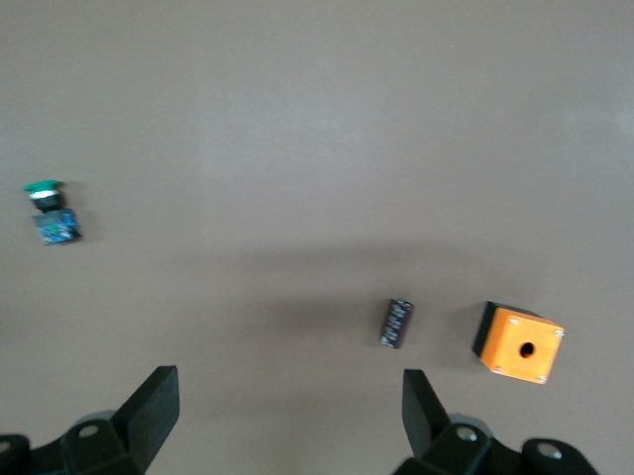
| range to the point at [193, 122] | 491 mm |
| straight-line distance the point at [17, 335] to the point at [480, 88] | 711 mm |
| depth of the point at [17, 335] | 526 mm |
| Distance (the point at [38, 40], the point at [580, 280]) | 783 mm |
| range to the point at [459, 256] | 527 mm |
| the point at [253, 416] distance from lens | 551 mm |
